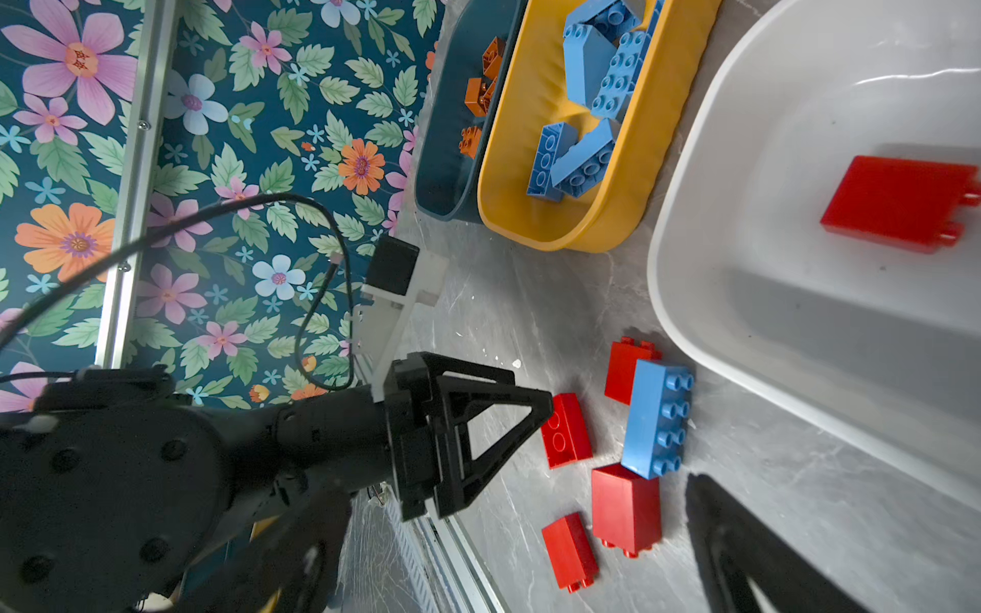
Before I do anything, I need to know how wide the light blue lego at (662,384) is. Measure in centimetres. About 4 cm.
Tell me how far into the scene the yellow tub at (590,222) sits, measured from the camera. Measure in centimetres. About 22 cm.
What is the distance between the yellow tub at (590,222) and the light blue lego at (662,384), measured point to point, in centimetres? About 10 cm.
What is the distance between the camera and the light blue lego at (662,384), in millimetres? About 206 mm.
